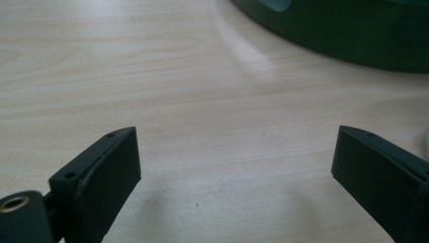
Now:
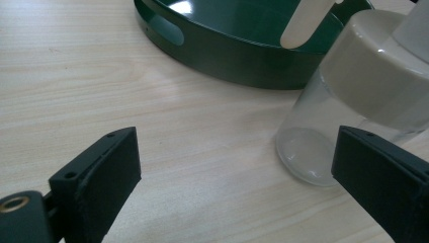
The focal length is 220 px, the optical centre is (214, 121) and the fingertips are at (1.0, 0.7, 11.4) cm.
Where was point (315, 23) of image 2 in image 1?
out of view
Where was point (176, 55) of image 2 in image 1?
[273, 25]
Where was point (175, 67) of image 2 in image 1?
[271, 40]
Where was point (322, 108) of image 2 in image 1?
out of view
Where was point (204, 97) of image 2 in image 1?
[312, 79]
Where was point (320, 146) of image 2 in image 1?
out of view
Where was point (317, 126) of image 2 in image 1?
out of view
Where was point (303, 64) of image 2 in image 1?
out of view
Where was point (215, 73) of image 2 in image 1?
[324, 48]
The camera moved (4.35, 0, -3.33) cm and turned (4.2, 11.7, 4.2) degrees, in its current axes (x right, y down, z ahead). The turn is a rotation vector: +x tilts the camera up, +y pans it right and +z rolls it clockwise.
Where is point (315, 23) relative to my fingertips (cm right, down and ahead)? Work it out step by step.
Same point in image 1: out of view, so can't triangulate
Depth by eye: about 14.7 cm
Right of the camera = (x - centre x) * depth / focal length = (315 - 214) * 14.7 / 220 = 6.7 cm
Down from the camera = (y - centre y) * depth / focal length = (23 - 121) * 14.7 / 220 = -6.5 cm
From the fingertips = (right, down, depth) - fingertips = (6.7, -6.5, 14.7) - (1.0, 0.7, 11.4) = (5.7, -7.2, 3.3) cm
If I closed now, would that point be between the fingertips? no
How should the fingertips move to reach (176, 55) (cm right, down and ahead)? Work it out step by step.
Same point in image 1: (273, 25)
Lens distortion: small
Without the rotation = (273, 25) rotated by (-4.2, -11.7, -4.2) degrees = (220, 44)
Shift in x = 220 - 176 = 44 px
Pixels from centre = 220 - 214 = 6 px
Depth = (focal length * move right - pixels from centre * move ahead) / shift = (220 * 4.35 - 6 * (-3.33)) / 44 = (957 - (-19.98)) / 44 = 976.98 / 44 = 22.2 cm
Right of the camera = (x - centre x) * depth / focal length = (176 - 214) * 22.2 / 220 = -3.8 cm
Down from the camera = (y - centre y) * depth / focal length = (55 - 121) * 22.2 / 220 = -6.7 cm
From the fingertips = (right, down, depth) - fingertips = (-3.8, -6.7, 22.2) - (1.0, 0.7, 11.4) = (-4.8, -7.4, 10.8) cm
If I closed now, would that point be between the fingertips? no
